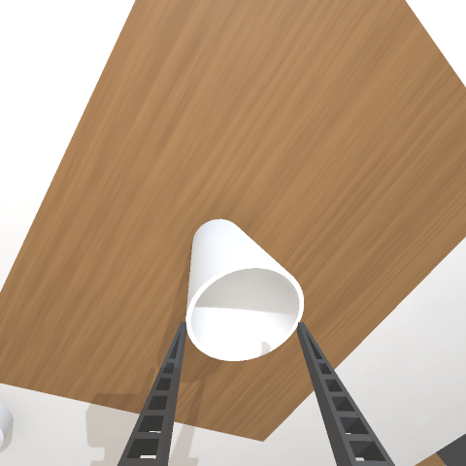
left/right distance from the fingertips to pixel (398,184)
17.2 cm right.
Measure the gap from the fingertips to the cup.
Roughly 7.5 cm.
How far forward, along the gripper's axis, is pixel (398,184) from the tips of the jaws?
Roughly 15.7 cm.
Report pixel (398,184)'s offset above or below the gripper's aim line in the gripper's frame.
2.9 cm up.
